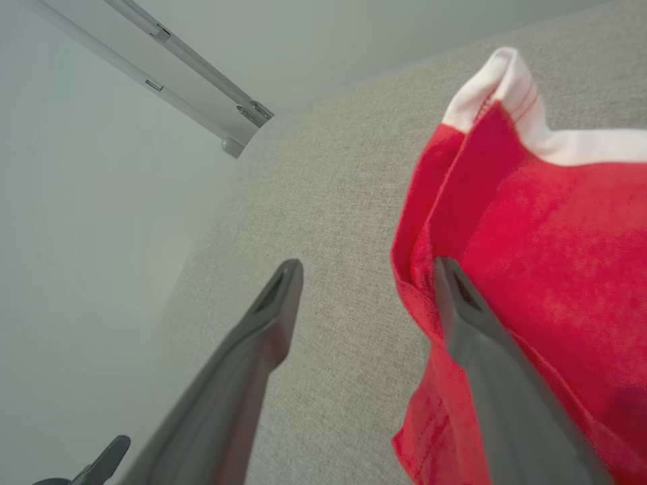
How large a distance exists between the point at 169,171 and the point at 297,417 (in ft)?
2.445

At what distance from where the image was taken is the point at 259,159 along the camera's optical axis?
1.439ft

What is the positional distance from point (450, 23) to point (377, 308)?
0.511m

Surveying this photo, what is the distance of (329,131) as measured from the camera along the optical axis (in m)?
0.336

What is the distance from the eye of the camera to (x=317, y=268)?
0.250 metres

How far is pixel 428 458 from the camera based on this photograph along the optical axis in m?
0.138

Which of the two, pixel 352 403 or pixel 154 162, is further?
pixel 154 162

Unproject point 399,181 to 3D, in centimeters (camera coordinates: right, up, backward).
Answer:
(5.4, 4.2, -22.9)

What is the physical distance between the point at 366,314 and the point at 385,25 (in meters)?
0.548

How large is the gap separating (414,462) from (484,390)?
10.3 cm

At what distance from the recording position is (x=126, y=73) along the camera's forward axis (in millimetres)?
781

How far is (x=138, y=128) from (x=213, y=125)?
0.214 meters

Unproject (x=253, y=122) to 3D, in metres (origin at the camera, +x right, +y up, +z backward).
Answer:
(-0.205, 0.351, -0.995)

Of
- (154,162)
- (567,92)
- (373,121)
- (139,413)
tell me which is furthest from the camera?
(154,162)

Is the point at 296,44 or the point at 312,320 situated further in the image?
the point at 296,44

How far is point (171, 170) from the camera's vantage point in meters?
0.814

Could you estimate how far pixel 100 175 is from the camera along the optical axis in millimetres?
680

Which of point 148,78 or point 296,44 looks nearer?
point 296,44

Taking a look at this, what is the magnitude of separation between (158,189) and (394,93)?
0.643 m

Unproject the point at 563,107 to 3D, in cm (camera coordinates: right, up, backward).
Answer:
(13.4, 7.6, -17.0)

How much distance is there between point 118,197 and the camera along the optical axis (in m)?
0.697

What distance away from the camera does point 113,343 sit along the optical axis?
602 millimetres

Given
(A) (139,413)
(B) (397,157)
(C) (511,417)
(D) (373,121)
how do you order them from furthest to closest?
(A) (139,413) → (D) (373,121) → (B) (397,157) → (C) (511,417)
